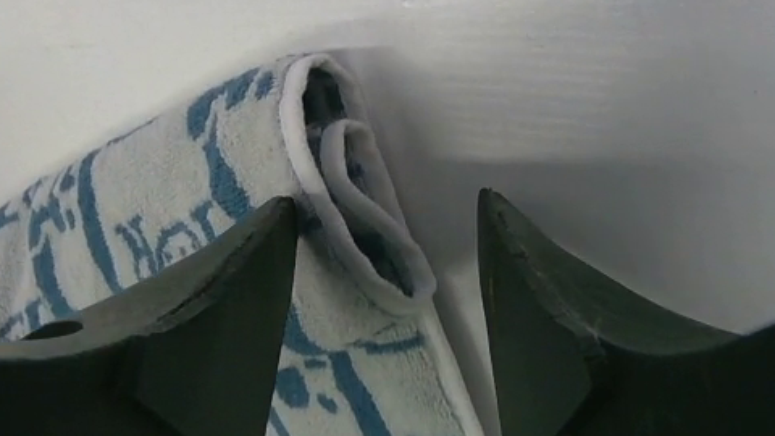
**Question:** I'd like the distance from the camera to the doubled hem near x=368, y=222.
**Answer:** It's 0.152 meters away.

